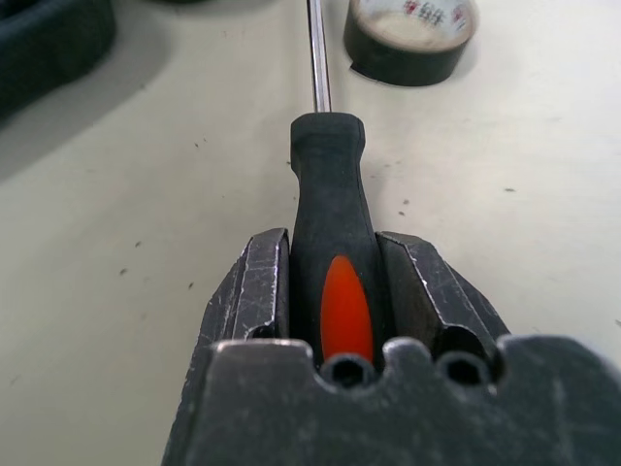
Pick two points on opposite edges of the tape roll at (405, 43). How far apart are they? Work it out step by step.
Real span ≈ 4.7 cm
Edge pixels: (343, 43), (467, 43)
Apparent span = 467 - 343 = 124 px
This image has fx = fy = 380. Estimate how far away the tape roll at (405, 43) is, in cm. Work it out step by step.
Distance from the camera = focal length · real span / apparent span = 380 · 4.7 / 124 = 14.4 cm
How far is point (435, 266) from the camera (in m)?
0.075
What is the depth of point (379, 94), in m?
0.147
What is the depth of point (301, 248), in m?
0.091
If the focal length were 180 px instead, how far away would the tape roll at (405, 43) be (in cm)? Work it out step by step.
Distance from the camera = focal length · real span / apparent span = 180 · 4.7 / 124 = 6.8 cm
